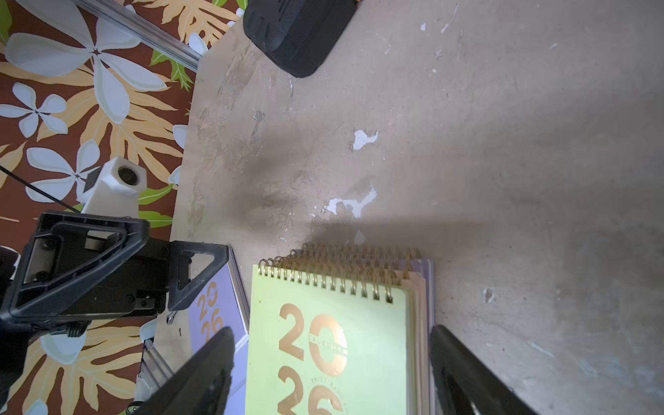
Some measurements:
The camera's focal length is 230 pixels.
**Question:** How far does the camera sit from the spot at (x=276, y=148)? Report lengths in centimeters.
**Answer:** Close to 34.5 centimeters.

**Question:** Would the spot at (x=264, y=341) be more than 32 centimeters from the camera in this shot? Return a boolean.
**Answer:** false

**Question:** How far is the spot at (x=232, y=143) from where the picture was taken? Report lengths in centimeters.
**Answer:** I'd estimate 44.3 centimeters.

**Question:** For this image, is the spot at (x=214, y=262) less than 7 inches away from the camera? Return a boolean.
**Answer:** false

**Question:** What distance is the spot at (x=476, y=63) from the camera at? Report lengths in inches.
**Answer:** Looks like 7.3 inches.

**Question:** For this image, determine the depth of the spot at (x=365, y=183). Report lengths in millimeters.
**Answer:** It's roughly 237 millimeters from the lens.

